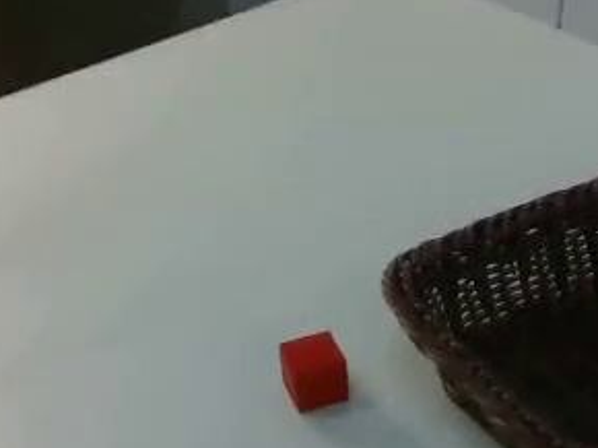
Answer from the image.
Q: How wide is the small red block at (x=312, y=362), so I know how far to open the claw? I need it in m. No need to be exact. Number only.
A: 0.03
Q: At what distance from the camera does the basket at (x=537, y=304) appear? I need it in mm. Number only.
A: 703
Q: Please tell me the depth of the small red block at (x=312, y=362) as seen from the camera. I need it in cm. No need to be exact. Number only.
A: 66
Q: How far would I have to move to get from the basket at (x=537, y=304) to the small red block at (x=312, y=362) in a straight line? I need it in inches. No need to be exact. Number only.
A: 5
